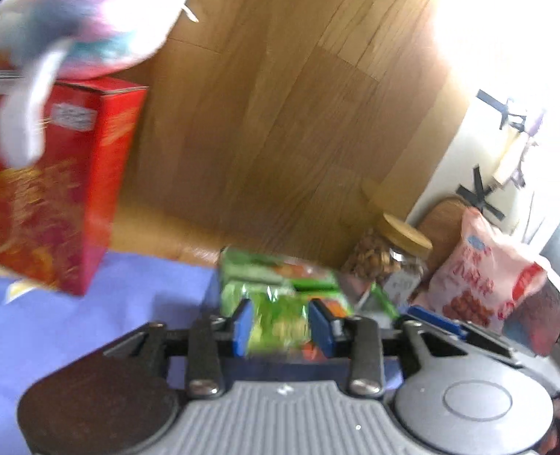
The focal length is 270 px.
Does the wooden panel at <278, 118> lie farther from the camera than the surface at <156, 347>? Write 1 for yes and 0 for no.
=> 1
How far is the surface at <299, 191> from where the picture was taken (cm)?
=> 34.9
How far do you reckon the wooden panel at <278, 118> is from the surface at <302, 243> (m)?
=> 0.186
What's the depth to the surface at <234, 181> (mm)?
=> 325
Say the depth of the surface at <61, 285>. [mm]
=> 196
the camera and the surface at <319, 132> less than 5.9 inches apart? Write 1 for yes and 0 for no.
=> 0
